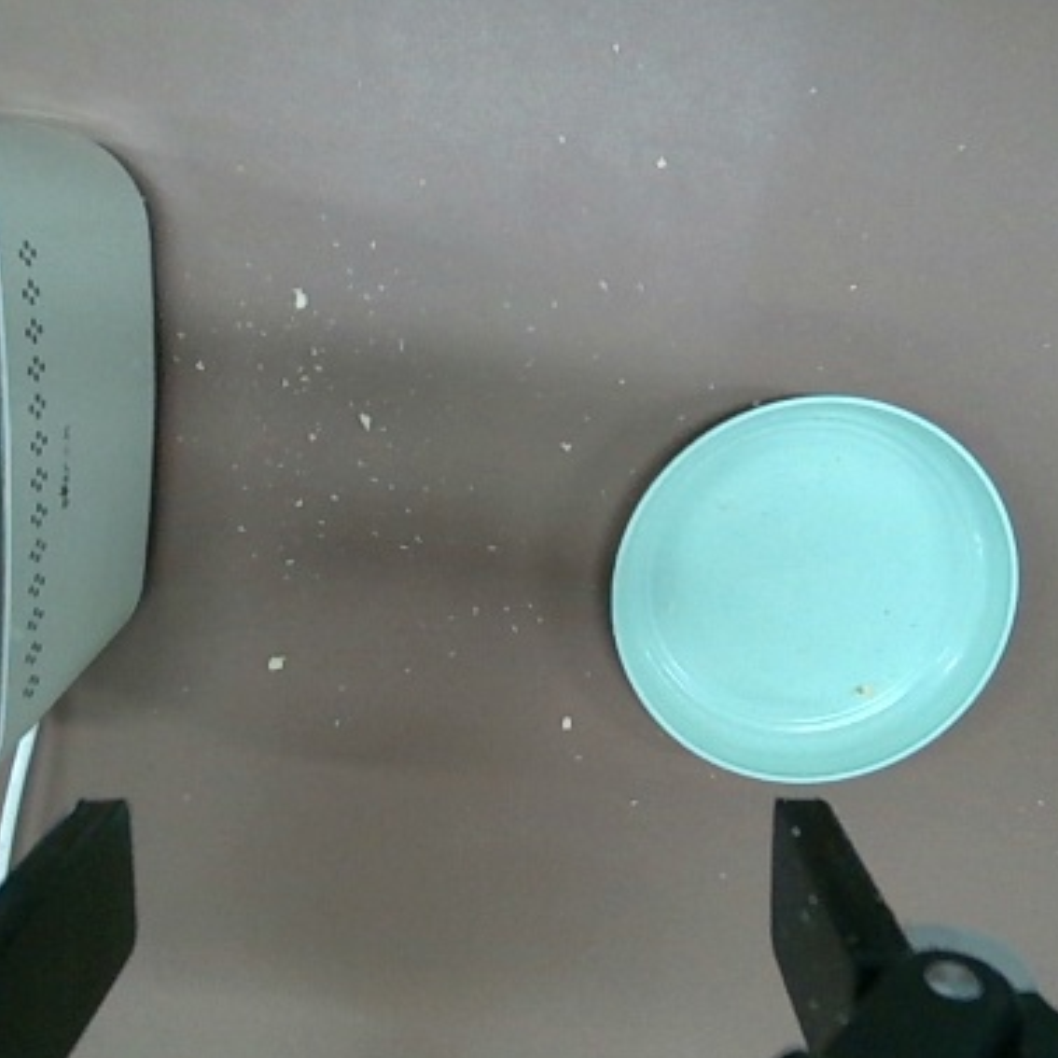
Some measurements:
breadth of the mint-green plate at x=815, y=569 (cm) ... 19.8
